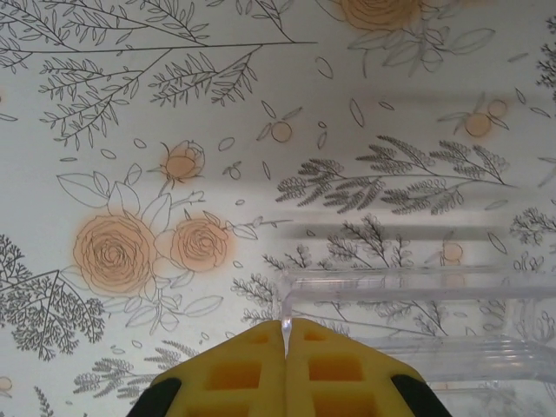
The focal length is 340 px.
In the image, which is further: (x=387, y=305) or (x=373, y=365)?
(x=387, y=305)

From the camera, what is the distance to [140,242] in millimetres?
161

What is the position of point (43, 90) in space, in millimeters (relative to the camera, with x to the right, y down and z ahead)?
(-107, -53, 152)

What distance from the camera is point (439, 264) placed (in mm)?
162

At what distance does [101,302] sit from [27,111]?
0.095 metres

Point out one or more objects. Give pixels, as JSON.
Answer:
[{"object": "clear plastic tray", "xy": [408, 322]}]

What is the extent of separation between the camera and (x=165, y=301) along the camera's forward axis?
0.542 feet

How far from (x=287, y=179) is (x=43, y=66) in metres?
0.121

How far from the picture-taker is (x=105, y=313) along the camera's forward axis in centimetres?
16.6

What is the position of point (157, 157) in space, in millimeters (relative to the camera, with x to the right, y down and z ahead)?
(-57, -23, 156)

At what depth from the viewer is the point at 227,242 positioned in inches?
6.34

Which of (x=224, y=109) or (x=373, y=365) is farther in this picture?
(x=224, y=109)

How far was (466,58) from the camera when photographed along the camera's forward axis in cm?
15.0

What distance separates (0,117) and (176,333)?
0.425 feet

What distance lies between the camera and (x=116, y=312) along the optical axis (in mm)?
166

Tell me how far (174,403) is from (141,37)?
149 mm

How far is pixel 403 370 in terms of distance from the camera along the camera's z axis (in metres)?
0.064
